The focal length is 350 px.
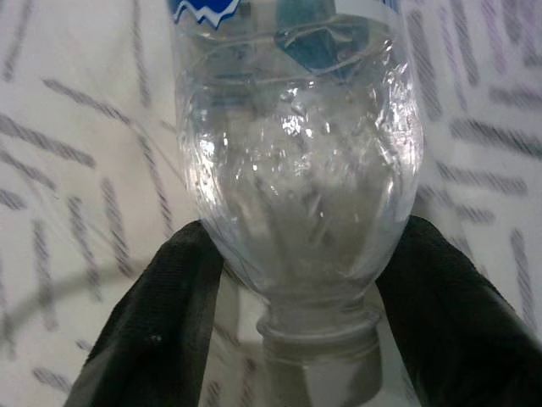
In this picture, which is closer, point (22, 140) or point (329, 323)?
point (329, 323)

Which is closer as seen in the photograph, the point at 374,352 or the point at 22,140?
the point at 374,352

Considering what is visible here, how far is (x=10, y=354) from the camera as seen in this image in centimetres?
11.5

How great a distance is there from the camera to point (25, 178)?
0.12m

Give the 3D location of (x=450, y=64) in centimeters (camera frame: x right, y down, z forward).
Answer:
(6.5, -5.2, 12.6)

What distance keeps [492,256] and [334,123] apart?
0.09 metres

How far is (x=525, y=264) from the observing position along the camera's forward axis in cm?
12.2

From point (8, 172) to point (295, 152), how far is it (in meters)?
0.11

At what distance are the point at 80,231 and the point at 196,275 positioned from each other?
0.227ft

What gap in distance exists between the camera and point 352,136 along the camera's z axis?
77mm

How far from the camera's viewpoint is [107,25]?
125mm

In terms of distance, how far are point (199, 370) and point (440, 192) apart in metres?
0.10

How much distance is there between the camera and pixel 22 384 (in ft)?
0.38

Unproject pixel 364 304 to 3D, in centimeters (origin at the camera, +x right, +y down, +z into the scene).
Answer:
(2.1, 2.4, 8.1)

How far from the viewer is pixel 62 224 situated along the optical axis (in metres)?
0.12

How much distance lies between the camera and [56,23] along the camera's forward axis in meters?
0.12

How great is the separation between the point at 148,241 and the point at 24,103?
69 millimetres

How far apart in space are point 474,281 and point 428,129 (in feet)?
0.25

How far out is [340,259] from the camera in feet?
0.26

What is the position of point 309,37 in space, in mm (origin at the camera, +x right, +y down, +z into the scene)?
(8, -38, 78)

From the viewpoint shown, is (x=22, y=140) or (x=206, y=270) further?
(x=22, y=140)
